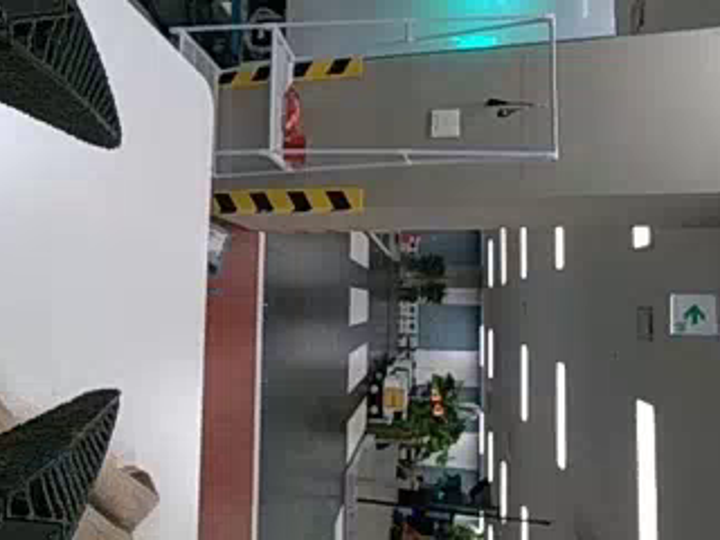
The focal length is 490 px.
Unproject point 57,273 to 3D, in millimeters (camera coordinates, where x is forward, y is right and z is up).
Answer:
(388, -256, -3)

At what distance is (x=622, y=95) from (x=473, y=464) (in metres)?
11.995

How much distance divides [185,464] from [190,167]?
14.92 inches

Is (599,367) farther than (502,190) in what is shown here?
Yes

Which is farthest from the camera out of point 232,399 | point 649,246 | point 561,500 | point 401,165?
point 561,500

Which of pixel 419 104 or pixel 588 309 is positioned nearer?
pixel 419 104

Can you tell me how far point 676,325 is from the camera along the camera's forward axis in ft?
9.476

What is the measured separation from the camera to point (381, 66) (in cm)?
228.1

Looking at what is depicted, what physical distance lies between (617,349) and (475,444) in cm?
890.4

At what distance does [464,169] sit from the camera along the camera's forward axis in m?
2.179

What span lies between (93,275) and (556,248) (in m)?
6.773

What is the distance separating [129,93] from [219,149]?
6.484 ft

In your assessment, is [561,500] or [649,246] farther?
[561,500]

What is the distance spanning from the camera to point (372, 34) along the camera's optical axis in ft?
7.464

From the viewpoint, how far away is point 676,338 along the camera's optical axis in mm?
3458

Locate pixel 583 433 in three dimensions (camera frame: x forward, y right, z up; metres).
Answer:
(5.418, 2.366, -1.739)

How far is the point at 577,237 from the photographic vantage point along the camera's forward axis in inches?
226.75

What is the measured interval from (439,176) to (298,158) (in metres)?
0.636

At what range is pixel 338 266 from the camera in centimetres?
603.4

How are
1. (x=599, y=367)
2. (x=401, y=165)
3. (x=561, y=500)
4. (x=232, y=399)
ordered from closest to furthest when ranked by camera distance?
(x=401, y=165), (x=232, y=399), (x=599, y=367), (x=561, y=500)

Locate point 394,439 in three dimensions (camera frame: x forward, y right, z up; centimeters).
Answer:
(866.6, 59.2, -298.8)

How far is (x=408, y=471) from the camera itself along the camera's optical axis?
10440 millimetres

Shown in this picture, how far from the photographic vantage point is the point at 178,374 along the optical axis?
1.901 feet
